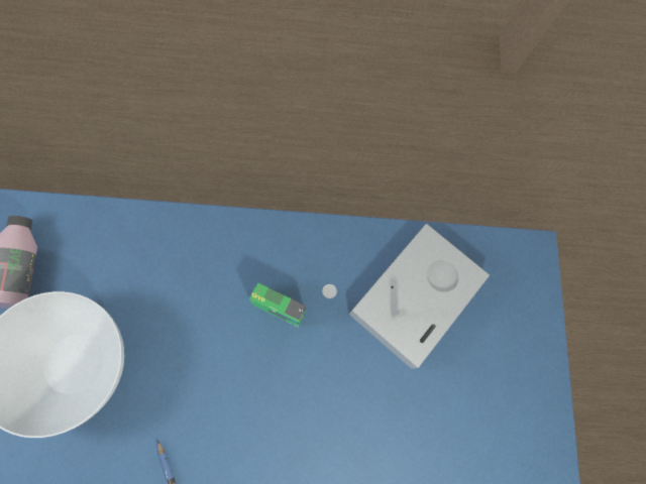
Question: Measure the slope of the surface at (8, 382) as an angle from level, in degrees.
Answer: 52°

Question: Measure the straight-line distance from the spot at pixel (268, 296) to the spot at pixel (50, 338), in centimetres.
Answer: 30.3 cm

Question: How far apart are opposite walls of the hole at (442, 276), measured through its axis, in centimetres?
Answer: 4.7 cm

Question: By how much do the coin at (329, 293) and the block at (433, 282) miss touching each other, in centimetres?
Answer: 3.2 cm

